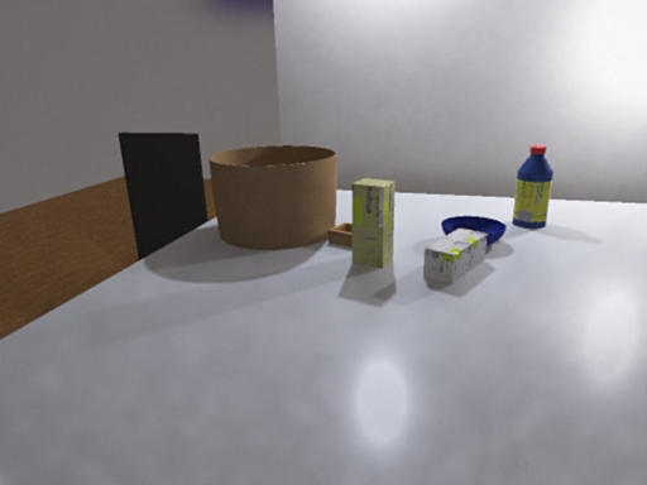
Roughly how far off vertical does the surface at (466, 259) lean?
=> 0 deg
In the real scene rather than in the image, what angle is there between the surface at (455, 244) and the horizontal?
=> 1 deg
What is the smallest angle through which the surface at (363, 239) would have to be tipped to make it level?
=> 90 deg
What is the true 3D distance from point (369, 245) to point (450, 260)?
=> 0.14 m
